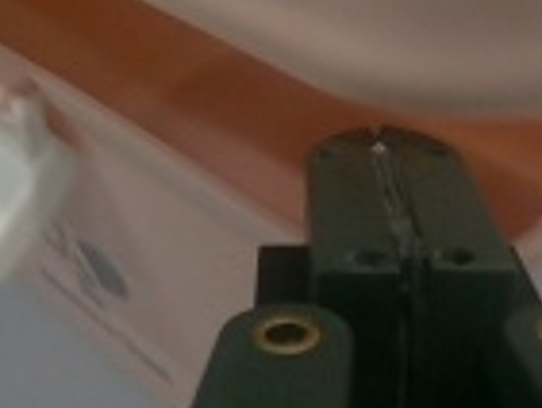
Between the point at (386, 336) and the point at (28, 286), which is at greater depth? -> The point at (28, 286).
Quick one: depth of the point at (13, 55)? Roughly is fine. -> 16 centimeters.
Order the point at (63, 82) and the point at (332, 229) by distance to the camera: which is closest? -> The point at (332, 229).
